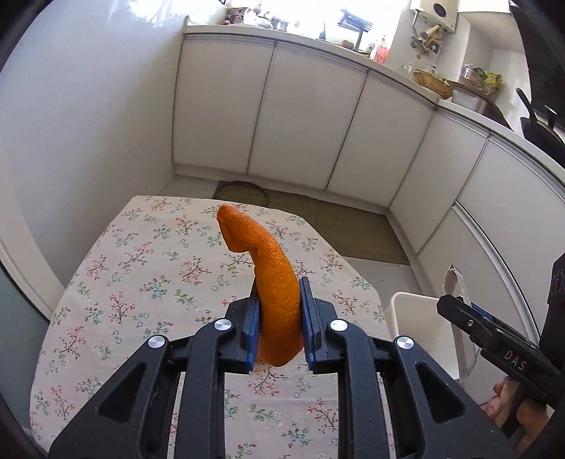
**Question:** Checking: how far is the spot at pixel 268,287 from my camera right now?
**Answer:** 97 mm

**Question:** The spot at pixel 312,109 or the spot at pixel 268,166, farther from camera?
**Answer:** the spot at pixel 268,166

**Question:** Range to the spot at pixel 257,374?
**Answer:** 258 mm

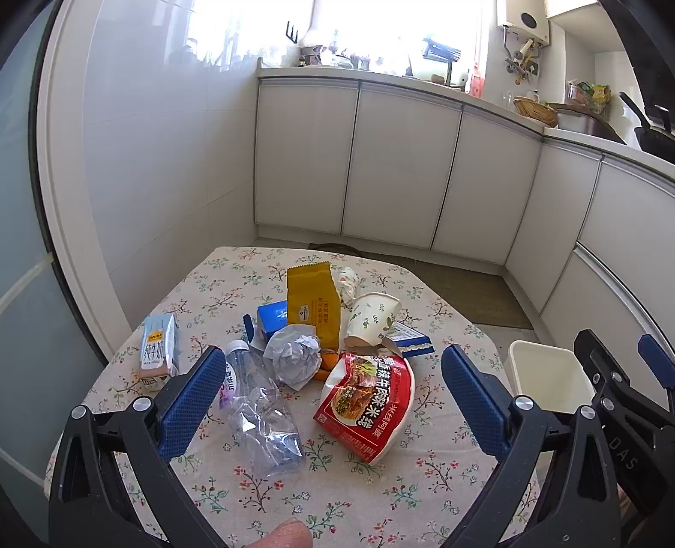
**Question:** Checking: how far is the spot at pixel 345,136 from my camera right now?
**Answer:** 914 mm

**Question:** The spot at pixel 238,405 or the spot at pixel 502,228, farther from camera?
**Answer:** the spot at pixel 502,228

**Question:** Range to the spot at pixel 547,276?
**Answer:** 763 mm

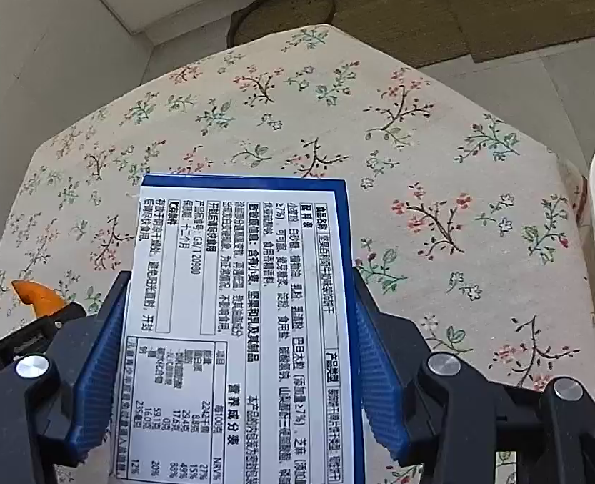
**Question:** Checking: how far is the spot at pixel 358,318 from my camera right now?
**Answer:** 106 mm

**Question:** The spot at pixel 521,410 or the spot at pixel 438,6, farther from camera?
**Answer:** the spot at pixel 438,6

**Question:** Range to the spot at pixel 416,73?
**Answer:** 346 mm

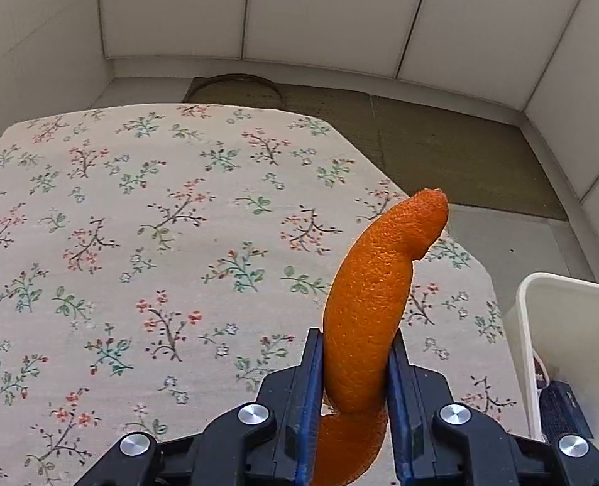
**Question:** Checking: how far is the spot at pixel 579,189 from my camera right now?
**Answer:** 718 mm

**Question:** The spot at pixel 550,482 or the spot at pixel 597,188, farther from camera?
**Answer:** the spot at pixel 597,188

**Question:** Range to the spot at pixel 141,363?
**Answer:** 260 mm

